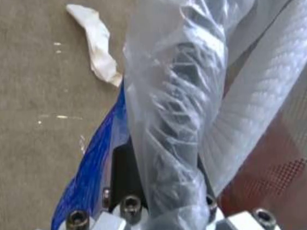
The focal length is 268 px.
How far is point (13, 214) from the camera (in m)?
0.454
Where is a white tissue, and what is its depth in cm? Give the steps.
Position in the image: (96, 43)
Endpoints: (81, 5), (115, 87)
Apparent span = sqrt((115 - 81)**2 + (87 - 5)**2) = 89 px
Physical span ~ 21.8 cm
Distance from the camera = focal length * physical span / apparent span = 268 * 21.8 / 89 = 65.6 cm
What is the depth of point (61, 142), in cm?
55.1
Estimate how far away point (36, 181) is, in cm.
49.5
